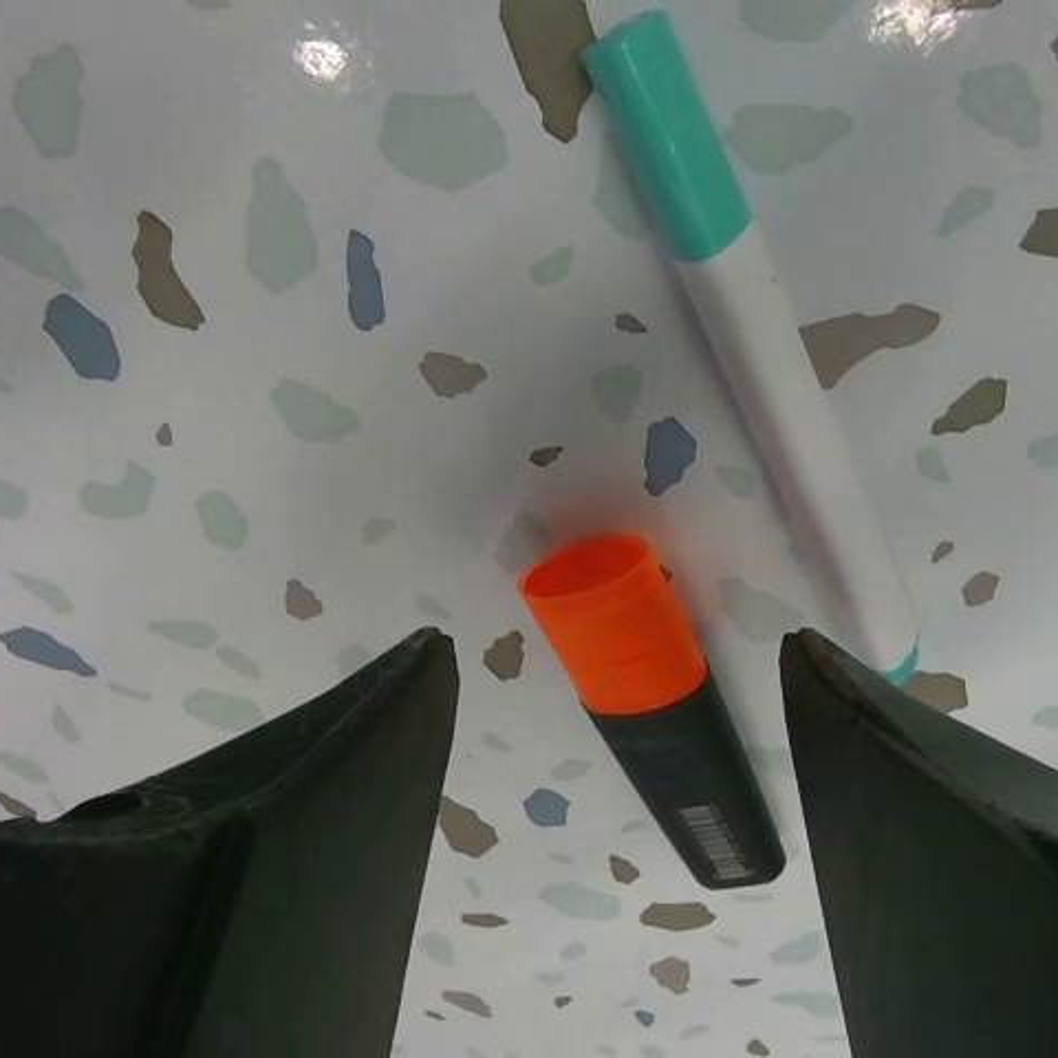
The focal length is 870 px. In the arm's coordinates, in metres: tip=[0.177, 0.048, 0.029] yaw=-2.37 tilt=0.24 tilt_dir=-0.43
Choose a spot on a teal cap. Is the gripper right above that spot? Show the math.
Teal cap: at (671, 142)
Where the gripper would land: (617, 615)
Gap right in the picture: about 0.007 m
Gap up in the picture: about 0.078 m
Picture right, in the arm's axes = (cos(yaw), sin(yaw)) = (cos(-2.37), sin(-2.37)) = (-0.717, -0.697)
Picture up, in the arm's axes = (-sin(yaw), cos(yaw)) = (0.697, -0.717)
Move = gap right * picture right + gap up * picture up = 0.007 * (-0.717, -0.697) + 0.078 * (0.697, -0.717) = (0.049, -0.061) m
New position = tip + move = (0.177, 0.048) + (0.049, -0.061) = (0.226, -0.013) m
Distance to move = sqrt(0.049^2 + (-0.061)^2) = 0.078 m
Lined up (within 0.02 m)? 0.078 >= 0.02, so no
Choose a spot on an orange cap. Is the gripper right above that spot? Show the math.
Orange cap: at (635, 704)
Where the gripper would land: (617, 615)
Gap right in the picture: about 0.005 m
Gap up in the picture: about -0.023 m
Picture right, in the arm's axes = (cos(yaw), sin(yaw)) = (cos(-2.37), sin(-2.37)) = (-0.717, -0.697)
Picture up, in the arm's axes = (-sin(yaw), cos(yaw)) = (0.697, -0.717)
Move = gap right * picture right + gap up * picture up = 0.005 * (-0.717, -0.697) + (-0.023) * (0.697, -0.717) = (-0.020, 0.013) m
New position = tip + move = (0.177, 0.048) + (-0.020, 0.013) = (0.157, 0.061) m
Distance to move = sqrt((-0.020)^2 + 0.013^2) = 0.024 m
Lined up (within 0.02 m)? 0.024 >= 0.02, so no
